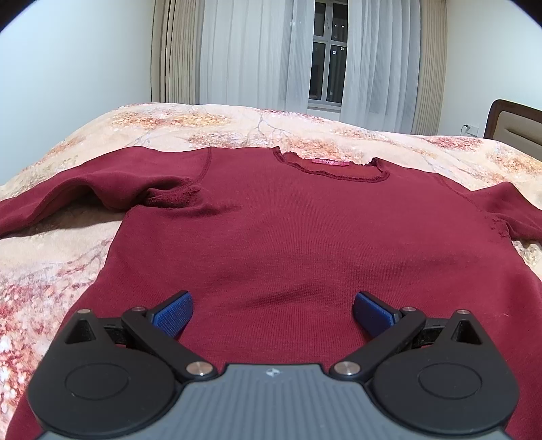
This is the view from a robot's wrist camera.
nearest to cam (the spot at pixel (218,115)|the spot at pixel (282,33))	spot at pixel (218,115)
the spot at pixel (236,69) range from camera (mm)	2135
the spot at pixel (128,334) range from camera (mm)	80
